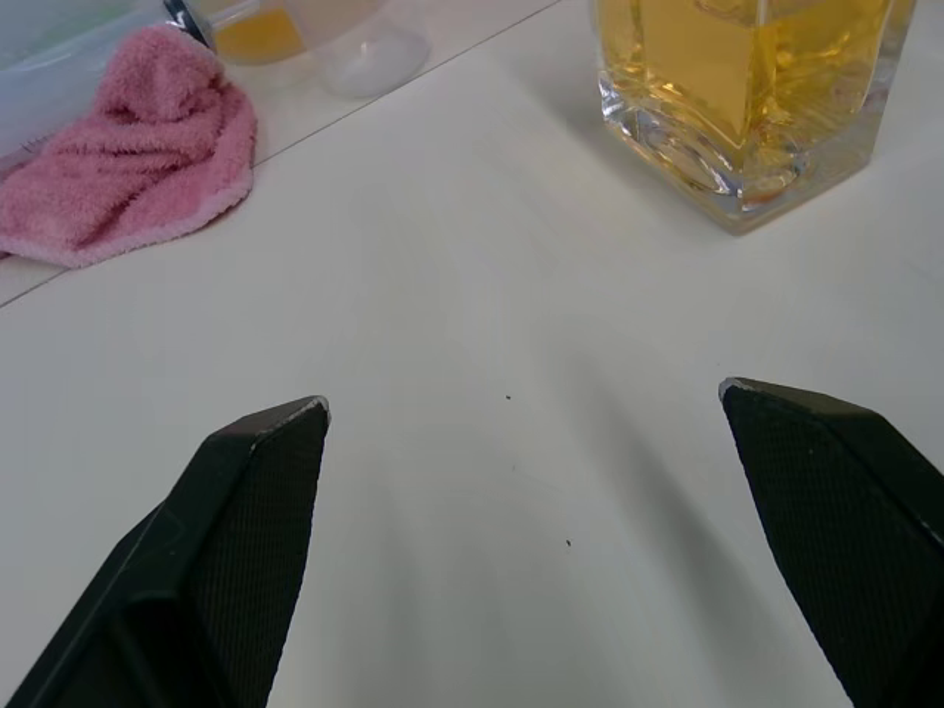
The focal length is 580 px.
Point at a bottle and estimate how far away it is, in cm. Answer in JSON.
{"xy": [752, 99], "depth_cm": 16.3}
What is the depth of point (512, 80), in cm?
28.7
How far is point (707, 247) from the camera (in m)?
0.192
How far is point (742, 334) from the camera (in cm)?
16.8
